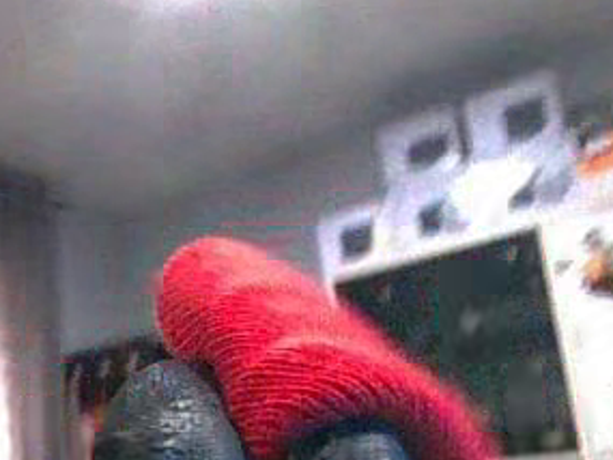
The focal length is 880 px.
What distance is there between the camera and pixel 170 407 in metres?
0.072

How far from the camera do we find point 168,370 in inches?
3.14

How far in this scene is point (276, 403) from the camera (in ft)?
0.251

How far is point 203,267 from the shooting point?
0.099 m

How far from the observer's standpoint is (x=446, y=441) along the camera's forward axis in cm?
8.1

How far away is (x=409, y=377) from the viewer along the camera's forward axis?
8.2cm

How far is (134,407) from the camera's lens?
2.88 inches

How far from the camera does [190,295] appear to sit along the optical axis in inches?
3.64
